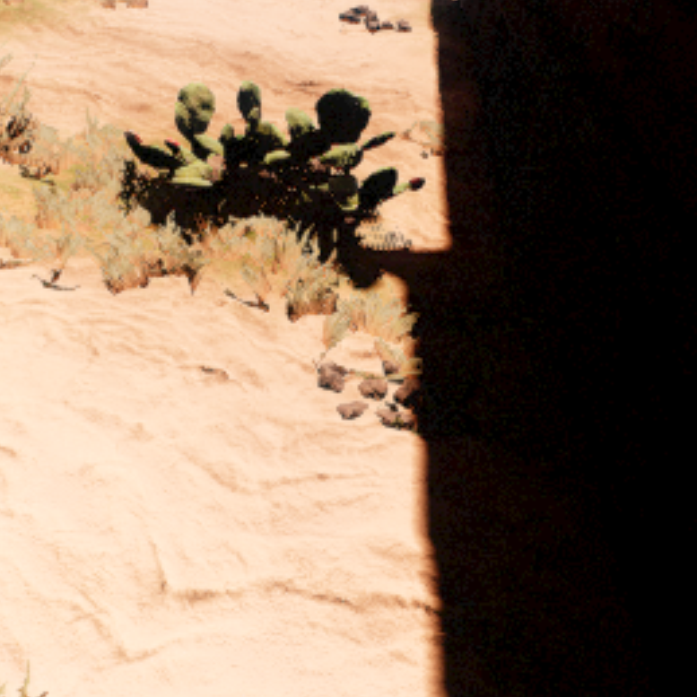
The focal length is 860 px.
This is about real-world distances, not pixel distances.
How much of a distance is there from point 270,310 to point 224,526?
4.18 feet

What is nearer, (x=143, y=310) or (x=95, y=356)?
(x=95, y=356)

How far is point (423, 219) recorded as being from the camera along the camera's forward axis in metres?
4.58

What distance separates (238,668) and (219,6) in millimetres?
6262

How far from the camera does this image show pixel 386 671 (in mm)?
2117

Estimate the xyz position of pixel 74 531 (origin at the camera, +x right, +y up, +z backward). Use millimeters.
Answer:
(-776, -521, -2371)

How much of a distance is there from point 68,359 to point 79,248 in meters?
0.58

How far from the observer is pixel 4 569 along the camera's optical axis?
218 cm

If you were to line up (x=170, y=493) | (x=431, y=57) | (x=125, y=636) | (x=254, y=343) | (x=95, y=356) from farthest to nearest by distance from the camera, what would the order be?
(x=431, y=57) > (x=254, y=343) > (x=95, y=356) > (x=170, y=493) > (x=125, y=636)

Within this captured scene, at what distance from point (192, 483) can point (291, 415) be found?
49cm

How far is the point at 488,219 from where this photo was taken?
4675mm

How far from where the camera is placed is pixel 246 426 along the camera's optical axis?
2.92m

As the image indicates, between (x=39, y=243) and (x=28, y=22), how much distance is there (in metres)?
3.07

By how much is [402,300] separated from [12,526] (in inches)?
78.9

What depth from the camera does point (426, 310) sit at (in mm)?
3754

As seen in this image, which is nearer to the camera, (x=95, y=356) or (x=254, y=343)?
(x=95, y=356)

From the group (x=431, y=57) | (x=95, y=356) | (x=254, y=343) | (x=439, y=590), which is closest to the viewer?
(x=439, y=590)

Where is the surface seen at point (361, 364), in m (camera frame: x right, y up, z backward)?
(0.05, -0.08, -3.36)

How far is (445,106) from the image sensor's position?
5.96 metres

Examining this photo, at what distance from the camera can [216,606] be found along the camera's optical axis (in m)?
2.21

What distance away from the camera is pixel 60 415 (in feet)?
9.10

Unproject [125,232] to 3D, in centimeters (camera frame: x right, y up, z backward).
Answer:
(-96, 46, -386)

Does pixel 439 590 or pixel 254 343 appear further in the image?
pixel 254 343
